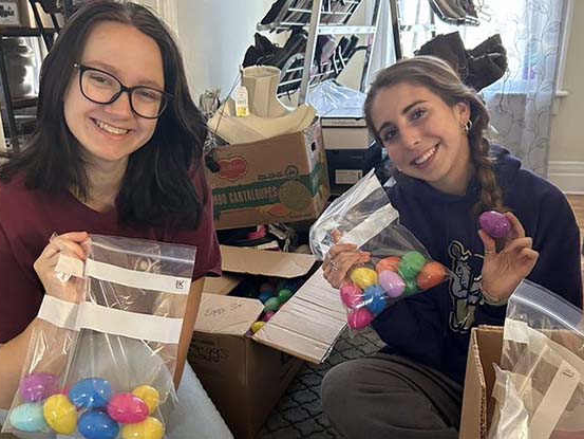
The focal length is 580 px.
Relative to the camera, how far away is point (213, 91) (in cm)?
235

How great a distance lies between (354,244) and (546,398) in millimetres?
520

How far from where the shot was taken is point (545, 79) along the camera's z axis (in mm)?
3076

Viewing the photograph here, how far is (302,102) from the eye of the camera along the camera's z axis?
222 centimetres

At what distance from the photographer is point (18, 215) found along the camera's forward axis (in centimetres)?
93

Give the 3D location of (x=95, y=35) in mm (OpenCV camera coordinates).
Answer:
(-312, -292, 920)

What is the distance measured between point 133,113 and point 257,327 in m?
0.63

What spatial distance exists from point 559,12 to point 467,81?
4.42 feet

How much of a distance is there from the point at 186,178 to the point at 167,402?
1.36 feet

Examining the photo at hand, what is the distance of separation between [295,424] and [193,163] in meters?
0.75

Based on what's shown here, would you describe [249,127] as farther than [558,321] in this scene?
Yes

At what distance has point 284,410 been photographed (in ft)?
5.07

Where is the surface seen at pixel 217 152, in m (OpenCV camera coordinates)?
(-0.24, -0.21, 1.83)

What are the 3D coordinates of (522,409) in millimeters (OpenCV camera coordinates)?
(264, 218, 673)

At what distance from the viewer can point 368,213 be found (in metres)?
1.22

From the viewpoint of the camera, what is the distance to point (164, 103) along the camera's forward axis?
99cm

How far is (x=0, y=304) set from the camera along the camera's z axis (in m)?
0.92

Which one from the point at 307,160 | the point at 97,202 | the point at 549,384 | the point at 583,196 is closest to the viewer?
the point at 549,384

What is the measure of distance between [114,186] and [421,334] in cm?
69

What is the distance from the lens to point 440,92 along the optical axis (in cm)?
116

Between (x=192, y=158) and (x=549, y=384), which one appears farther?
(x=192, y=158)

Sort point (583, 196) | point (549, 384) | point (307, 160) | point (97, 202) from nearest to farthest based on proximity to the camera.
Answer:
1. point (549, 384)
2. point (97, 202)
3. point (307, 160)
4. point (583, 196)

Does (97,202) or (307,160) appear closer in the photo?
(97,202)
